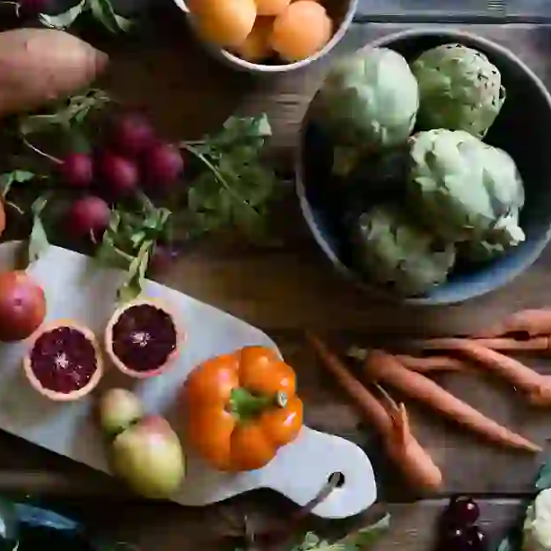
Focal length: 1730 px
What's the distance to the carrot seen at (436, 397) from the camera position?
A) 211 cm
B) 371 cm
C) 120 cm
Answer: C) 120 cm
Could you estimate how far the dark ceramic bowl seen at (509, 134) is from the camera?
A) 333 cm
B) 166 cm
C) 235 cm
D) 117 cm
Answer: D) 117 cm
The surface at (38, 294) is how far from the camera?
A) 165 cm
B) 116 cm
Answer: B) 116 cm
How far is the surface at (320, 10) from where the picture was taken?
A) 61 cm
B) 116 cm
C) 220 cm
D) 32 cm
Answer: B) 116 cm
